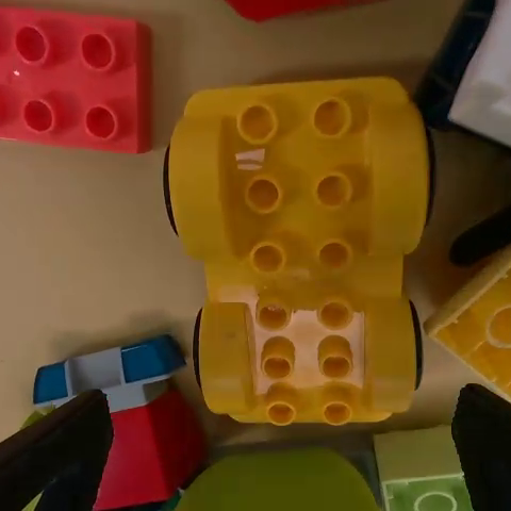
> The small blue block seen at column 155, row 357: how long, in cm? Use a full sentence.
End to end, the small blue block seen at column 155, row 357 spans about 1.9cm.
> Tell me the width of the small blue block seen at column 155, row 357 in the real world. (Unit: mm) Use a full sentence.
The real width of the small blue block seen at column 155, row 357 is roughly 12mm.
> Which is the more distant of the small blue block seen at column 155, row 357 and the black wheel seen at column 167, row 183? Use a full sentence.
Between the black wheel seen at column 167, row 183 and the small blue block seen at column 155, row 357, the one that lies farther from the camera is the small blue block.
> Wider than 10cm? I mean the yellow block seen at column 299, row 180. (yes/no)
No
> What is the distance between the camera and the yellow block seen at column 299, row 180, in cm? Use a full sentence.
The yellow block seen at column 299, row 180 appears at a camera distance of 9.9cm.
